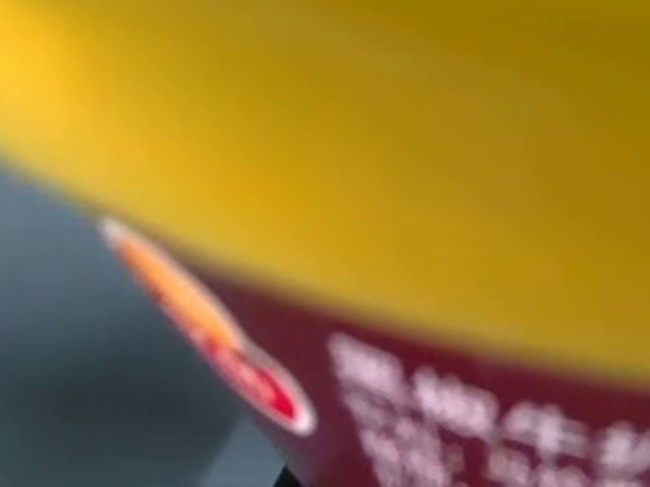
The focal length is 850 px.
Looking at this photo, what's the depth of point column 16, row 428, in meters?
0.318 meters
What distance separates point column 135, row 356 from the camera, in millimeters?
339 millimeters
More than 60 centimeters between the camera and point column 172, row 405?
No
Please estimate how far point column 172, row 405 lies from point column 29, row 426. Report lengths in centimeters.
4.6 centimeters
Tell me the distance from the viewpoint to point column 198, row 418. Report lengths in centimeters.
32.0 centimeters
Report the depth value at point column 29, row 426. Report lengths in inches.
12.6 inches
